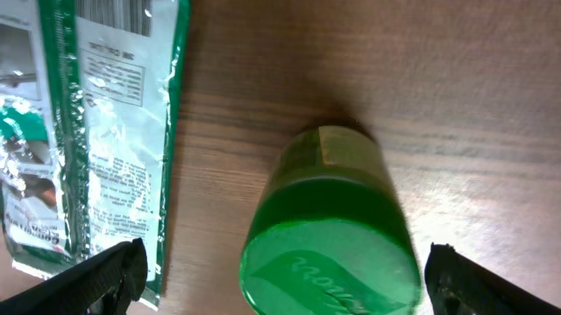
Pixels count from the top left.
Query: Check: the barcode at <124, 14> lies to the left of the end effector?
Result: Yes
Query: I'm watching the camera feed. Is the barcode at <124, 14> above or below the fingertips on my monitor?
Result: Above
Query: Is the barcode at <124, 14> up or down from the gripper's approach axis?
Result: Up
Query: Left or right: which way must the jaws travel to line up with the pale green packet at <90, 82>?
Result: Left
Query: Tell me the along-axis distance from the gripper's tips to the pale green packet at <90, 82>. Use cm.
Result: 8.4 cm
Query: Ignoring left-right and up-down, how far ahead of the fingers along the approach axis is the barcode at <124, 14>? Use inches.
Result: 3.1 in
